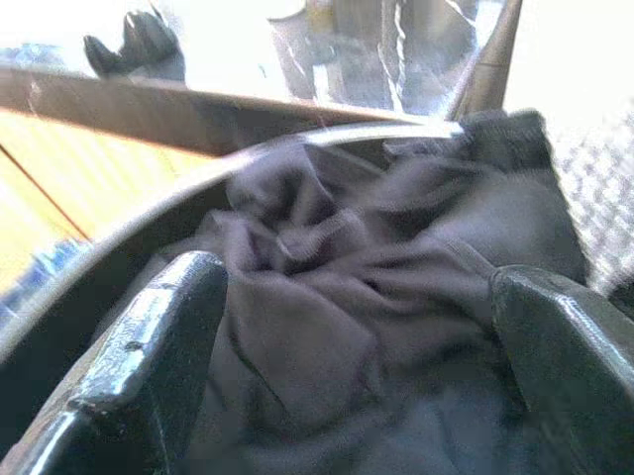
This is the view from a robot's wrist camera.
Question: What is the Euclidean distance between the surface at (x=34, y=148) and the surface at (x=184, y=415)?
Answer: 1.08 metres

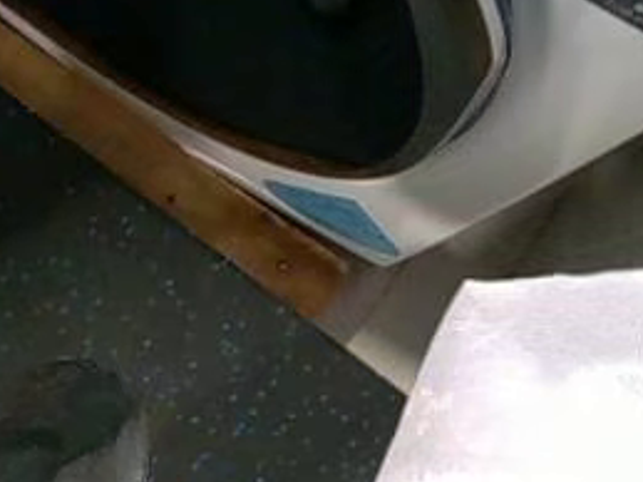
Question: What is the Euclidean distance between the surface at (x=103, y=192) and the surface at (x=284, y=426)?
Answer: 0.20 metres

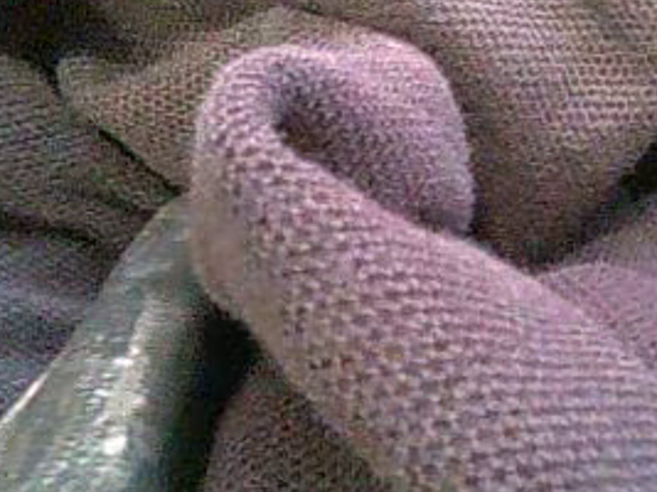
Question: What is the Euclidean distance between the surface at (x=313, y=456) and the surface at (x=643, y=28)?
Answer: 0.05 metres

